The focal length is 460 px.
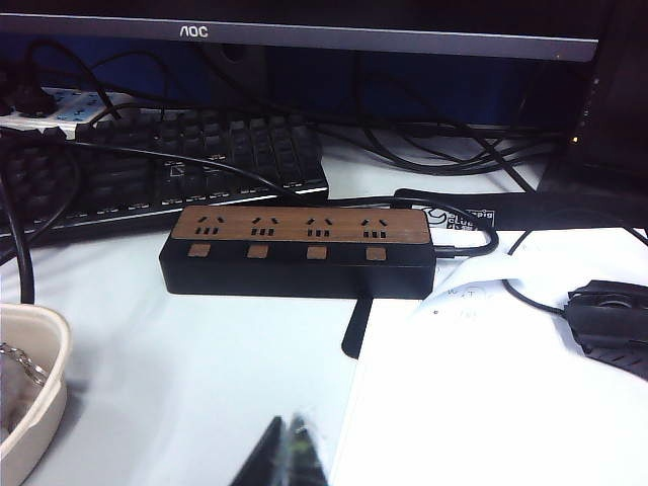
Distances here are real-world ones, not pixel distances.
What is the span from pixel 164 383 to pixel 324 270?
12.3 centimetres

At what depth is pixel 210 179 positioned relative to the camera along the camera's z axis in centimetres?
38.5

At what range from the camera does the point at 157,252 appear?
0.372 metres

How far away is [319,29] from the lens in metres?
0.359

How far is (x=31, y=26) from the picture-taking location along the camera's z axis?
386mm

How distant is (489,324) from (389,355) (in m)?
0.075

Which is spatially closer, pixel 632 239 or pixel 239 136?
pixel 632 239

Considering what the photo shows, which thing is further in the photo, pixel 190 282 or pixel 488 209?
pixel 488 209

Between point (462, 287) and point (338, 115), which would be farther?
point (338, 115)

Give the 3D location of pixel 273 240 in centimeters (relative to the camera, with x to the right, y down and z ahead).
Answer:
(-4.1, -0.1, 33.6)

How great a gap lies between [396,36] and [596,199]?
22.4 centimetres

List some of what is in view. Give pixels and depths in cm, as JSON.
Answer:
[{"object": "power strip", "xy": [299, 252], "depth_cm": 32.6}]

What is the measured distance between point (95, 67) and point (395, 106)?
1.180ft

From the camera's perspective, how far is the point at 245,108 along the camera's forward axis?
0.467 metres

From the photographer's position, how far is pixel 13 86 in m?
0.505

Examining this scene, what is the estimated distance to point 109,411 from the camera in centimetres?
26.5

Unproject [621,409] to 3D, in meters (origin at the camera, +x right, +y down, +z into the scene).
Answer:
(0.167, 0.096, 0.264)

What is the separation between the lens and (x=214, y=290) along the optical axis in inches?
13.12
